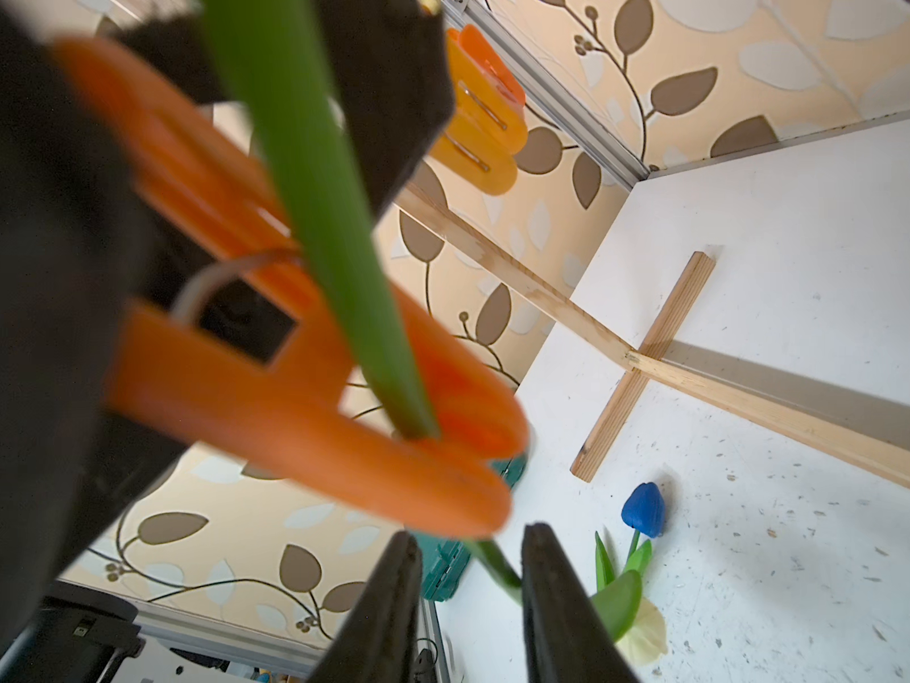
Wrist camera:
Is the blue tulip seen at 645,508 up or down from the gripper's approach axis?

down

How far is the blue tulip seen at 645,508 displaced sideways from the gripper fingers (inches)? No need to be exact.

right by 6

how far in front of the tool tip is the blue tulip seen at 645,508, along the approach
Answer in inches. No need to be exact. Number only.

7

